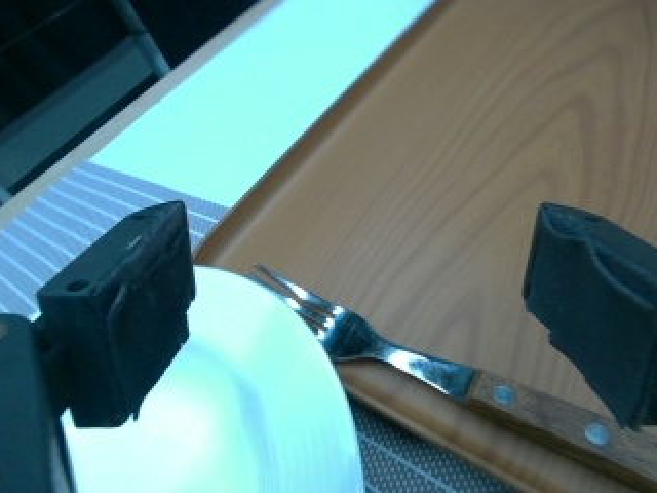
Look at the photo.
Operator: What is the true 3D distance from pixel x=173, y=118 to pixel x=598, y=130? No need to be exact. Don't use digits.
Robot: thirteen inches
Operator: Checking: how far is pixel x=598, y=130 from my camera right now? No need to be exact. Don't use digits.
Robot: nine inches
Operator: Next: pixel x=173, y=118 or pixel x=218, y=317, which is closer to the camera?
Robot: pixel x=218, y=317
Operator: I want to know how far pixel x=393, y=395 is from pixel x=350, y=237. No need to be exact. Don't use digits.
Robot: three inches
